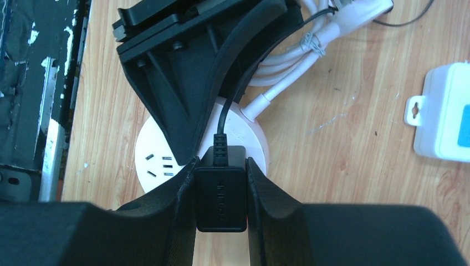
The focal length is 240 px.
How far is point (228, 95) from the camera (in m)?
0.172
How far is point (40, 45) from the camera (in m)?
0.224
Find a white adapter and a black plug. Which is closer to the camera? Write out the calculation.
White adapter: at (438, 110), depth ≈ 19.5 cm
Black plug: at (220, 180), depth ≈ 11.6 cm
Compare the depths: 11.6 < 19.5
Answer: black plug
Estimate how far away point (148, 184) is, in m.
0.180
